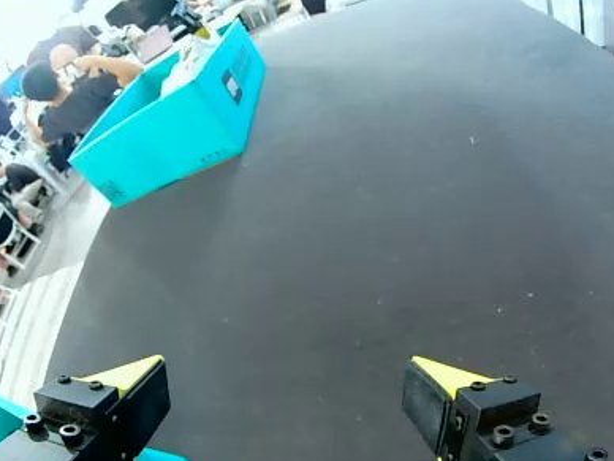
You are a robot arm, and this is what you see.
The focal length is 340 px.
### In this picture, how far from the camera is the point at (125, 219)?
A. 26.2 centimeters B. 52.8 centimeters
B

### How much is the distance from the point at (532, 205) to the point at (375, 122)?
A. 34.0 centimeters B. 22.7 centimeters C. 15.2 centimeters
B

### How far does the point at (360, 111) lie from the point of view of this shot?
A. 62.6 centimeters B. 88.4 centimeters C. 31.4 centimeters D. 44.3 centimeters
D

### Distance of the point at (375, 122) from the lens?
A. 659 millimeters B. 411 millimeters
B

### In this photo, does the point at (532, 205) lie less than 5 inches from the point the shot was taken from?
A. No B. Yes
A

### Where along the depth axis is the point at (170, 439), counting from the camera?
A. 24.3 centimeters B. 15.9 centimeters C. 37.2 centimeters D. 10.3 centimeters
A

